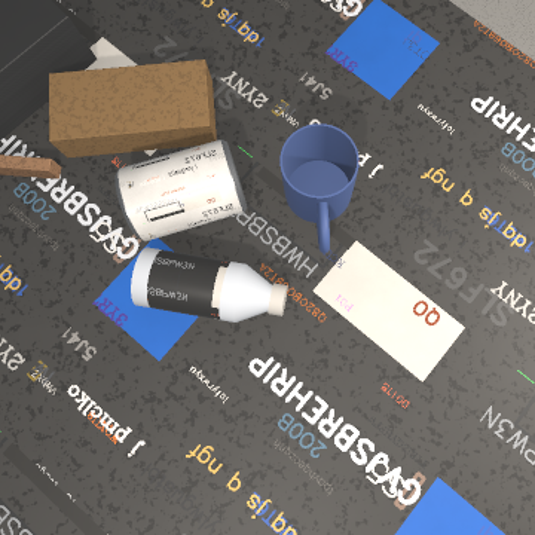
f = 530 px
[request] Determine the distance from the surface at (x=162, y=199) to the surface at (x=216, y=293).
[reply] 3.9 inches
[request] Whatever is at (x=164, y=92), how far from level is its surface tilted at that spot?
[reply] 0 deg
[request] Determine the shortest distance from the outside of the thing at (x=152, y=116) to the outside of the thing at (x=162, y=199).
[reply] 0.7 inches
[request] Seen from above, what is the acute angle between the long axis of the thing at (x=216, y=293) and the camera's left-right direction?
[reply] 11 deg
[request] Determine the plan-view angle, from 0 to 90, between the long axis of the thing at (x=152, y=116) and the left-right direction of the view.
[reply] 5 deg
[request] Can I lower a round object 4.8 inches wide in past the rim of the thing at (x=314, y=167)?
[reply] No
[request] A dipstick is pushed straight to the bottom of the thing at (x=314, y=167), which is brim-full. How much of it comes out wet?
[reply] 3.1 inches
